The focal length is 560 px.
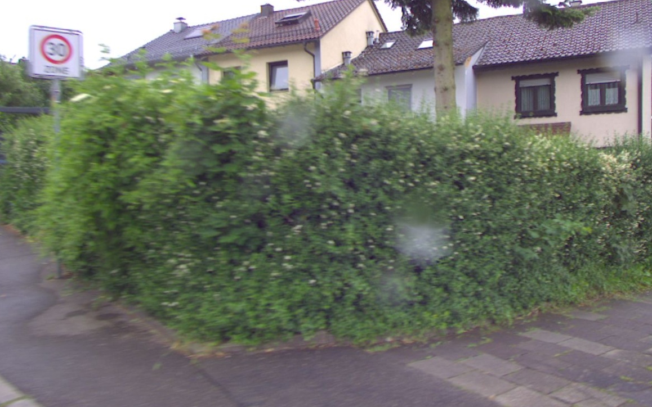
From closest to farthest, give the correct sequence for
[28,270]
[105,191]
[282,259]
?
[282,259]
[105,191]
[28,270]

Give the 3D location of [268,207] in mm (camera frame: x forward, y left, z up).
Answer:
(5143, 529, -35)

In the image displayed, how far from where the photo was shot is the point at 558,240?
7095mm

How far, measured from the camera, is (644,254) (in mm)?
8645

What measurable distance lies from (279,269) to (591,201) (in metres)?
4.77

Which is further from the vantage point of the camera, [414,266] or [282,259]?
[414,266]

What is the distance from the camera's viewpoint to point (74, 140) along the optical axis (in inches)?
213

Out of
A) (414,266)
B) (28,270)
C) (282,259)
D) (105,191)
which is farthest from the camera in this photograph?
(28,270)

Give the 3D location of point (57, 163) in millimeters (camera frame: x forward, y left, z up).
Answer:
(5682, 2685, 385)

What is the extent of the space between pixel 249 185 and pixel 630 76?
60.3 ft

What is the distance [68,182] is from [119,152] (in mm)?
604

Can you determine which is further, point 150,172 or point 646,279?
point 646,279

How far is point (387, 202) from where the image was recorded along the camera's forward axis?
5.35 m

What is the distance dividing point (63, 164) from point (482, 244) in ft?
14.1

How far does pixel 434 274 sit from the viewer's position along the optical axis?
5532 millimetres

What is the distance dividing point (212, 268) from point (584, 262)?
5122mm

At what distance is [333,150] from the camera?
200 inches

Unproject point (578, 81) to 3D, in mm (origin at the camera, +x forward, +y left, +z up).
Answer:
(19816, -9090, 4231)

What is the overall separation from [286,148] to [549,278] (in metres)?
3.95

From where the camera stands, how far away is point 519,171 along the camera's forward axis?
6.30m

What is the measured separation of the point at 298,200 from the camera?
5.10m

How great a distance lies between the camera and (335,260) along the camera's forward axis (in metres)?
5.10
